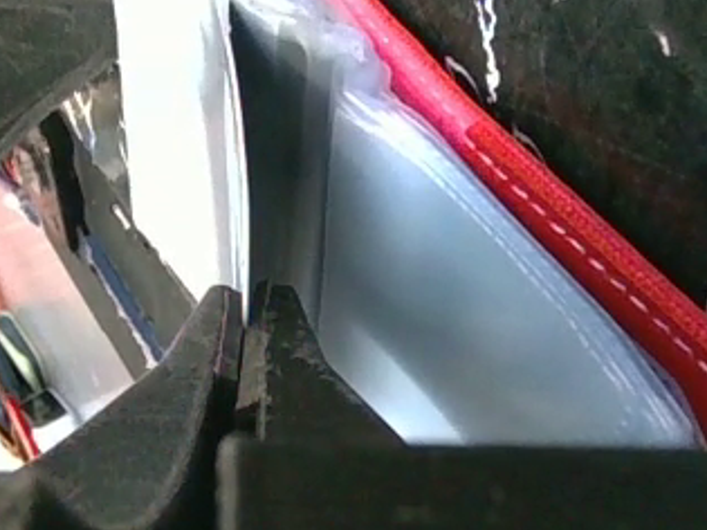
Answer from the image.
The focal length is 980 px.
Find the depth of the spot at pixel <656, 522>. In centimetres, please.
3.3 centimetres
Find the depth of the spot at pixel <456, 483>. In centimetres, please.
3.4 centimetres
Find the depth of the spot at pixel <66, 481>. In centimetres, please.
7.5 centimetres
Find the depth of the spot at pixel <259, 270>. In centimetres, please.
16.5 centimetres
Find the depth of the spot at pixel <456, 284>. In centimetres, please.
13.0 centimetres
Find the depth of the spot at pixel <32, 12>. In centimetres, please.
17.8 centimetres
